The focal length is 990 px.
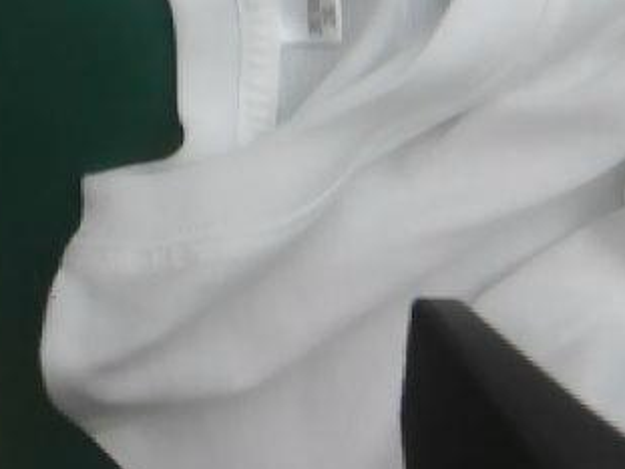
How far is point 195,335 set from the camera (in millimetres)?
244

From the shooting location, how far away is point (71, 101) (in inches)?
9.62

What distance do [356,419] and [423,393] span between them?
145 millimetres

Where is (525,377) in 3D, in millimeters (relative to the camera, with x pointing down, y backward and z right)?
(13, -102, 20)

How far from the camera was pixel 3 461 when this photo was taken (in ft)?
0.869

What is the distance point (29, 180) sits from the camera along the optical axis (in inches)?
9.75

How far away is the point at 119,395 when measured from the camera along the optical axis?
0.244 metres

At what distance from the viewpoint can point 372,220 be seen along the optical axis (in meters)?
0.249

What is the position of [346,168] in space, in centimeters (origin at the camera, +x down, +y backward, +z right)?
(-1.6, -24.6, 0.8)

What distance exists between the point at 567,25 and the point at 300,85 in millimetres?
68

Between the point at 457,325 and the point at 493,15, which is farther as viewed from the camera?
the point at 493,15

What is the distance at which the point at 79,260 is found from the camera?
0.777 ft

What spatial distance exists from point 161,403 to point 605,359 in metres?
0.114

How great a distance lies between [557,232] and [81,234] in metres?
0.120

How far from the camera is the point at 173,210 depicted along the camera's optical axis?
239mm

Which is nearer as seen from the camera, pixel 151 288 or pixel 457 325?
pixel 457 325

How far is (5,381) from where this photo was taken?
0.259 meters

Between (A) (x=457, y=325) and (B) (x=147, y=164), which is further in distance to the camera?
(B) (x=147, y=164)

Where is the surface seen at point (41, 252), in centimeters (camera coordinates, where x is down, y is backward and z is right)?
(0.5, -25.2, -7.0)

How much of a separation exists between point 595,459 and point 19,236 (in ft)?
0.624

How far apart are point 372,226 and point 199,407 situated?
6.4cm
